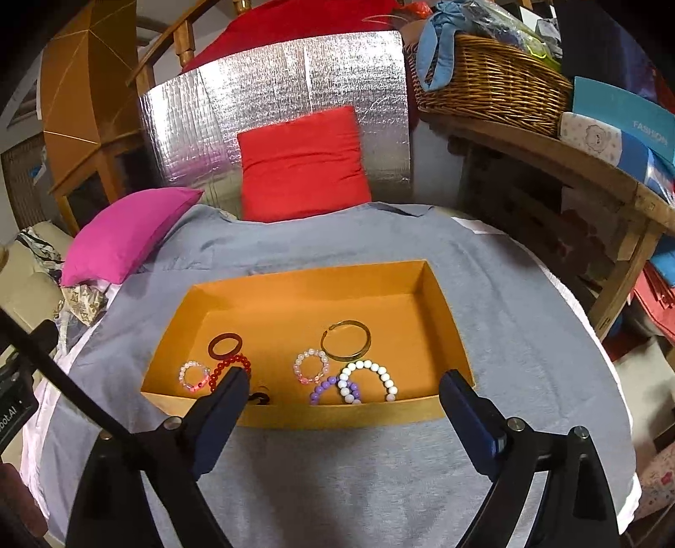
Of the two, the surface at 350,496 and the surface at 428,222, which one is farther back? -> the surface at 428,222
Looking at this photo, what's the depth of the surface at 139,428? Measure in centimeters. -> 24.5 cm
What's the depth of the surface at 166,120 in this frame? Measure in centimeters. -> 63.6 cm
Say the depth of the surface at 247,100. Measure in centimeters. -> 65.9 cm
The surface at 317,258 to the surface at 139,428, how far? Measure in centimeters. -> 42.4 cm
Distance from the surface at 166,120 to the surface at 350,496? Measure in centimeters. -> 116.9 cm
distance from camera to the surface at 517,208? Measure in centimeters. -> 71.1 cm
Looking at this photo, what's the depth of the surface at 317,258? Measure in centimeters. -> 48.4 cm
